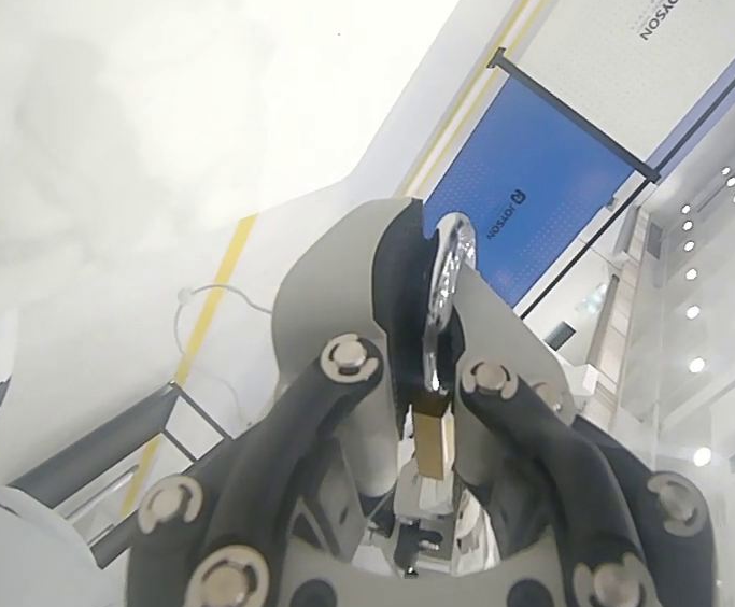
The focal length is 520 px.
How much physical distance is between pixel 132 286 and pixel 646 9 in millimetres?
2724

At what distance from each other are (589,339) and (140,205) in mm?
7641

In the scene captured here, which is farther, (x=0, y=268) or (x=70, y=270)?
(x=70, y=270)

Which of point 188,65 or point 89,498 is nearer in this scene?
point 188,65

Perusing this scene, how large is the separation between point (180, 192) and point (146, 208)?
31mm

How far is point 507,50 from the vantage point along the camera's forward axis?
2880mm

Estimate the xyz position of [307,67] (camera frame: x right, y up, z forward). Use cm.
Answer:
(-5.3, 20.3, 43.4)

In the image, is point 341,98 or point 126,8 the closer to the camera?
point 126,8

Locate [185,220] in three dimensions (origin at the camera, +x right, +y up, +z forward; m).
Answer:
(-0.162, 0.075, 0.476)

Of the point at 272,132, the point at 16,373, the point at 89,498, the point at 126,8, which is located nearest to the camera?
the point at 126,8

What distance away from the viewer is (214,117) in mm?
394

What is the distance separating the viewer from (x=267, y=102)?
43.1cm

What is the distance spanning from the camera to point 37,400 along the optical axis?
190.4 cm

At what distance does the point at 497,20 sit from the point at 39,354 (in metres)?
2.686

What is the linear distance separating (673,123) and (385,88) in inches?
103.04

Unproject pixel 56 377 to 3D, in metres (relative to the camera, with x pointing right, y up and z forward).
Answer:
(-1.060, -0.249, 1.893)

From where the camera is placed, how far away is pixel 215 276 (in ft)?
7.415

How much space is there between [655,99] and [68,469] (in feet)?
10.954

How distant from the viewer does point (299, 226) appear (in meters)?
2.564

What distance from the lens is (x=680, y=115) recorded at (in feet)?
8.134

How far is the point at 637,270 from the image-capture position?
25.584 ft

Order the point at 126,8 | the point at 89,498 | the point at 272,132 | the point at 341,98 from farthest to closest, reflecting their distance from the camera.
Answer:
the point at 89,498
the point at 341,98
the point at 272,132
the point at 126,8

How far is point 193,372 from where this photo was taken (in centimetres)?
281.5
